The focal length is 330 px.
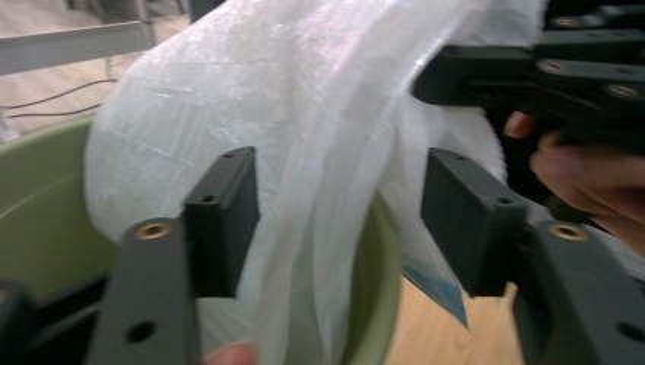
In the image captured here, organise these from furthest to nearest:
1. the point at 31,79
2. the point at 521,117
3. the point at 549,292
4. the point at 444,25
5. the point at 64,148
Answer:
the point at 31,79 > the point at 64,148 > the point at 521,117 > the point at 444,25 > the point at 549,292

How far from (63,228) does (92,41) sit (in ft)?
5.980

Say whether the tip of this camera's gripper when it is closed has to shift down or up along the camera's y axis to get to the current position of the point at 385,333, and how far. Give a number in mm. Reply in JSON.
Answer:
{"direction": "down", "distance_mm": 59}

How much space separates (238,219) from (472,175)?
64 mm

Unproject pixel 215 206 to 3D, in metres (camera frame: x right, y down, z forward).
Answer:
(-0.025, 0.005, 0.076)

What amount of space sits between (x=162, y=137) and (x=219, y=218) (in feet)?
0.412

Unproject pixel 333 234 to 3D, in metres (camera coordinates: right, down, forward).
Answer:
(0.005, 0.022, 0.141)

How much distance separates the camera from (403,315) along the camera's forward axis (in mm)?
336

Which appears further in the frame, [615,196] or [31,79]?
[31,79]

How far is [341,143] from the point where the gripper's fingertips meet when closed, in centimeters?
2.9

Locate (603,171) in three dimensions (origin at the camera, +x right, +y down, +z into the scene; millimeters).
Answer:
(113, -5, 132)

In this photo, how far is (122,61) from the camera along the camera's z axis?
2.123 metres

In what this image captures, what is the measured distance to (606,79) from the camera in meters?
0.117

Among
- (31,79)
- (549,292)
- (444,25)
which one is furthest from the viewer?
(31,79)

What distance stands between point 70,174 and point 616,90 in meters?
0.274

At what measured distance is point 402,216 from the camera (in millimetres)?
160

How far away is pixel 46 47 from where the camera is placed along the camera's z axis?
1.460 meters

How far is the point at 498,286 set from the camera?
0.081m

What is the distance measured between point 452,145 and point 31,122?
6.849 ft

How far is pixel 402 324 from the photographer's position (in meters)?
0.328

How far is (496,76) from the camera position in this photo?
0.133 metres

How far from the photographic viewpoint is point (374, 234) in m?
0.159

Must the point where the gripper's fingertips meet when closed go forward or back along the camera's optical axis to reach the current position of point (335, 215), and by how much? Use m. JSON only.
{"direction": "forward", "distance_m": 0.032}

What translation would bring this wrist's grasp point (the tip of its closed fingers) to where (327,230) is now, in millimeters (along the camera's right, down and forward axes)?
(-2, 25, 33)

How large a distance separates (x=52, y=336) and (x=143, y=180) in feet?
0.441

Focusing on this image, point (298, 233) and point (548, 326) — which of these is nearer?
point (548, 326)

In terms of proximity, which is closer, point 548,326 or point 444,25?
point 548,326
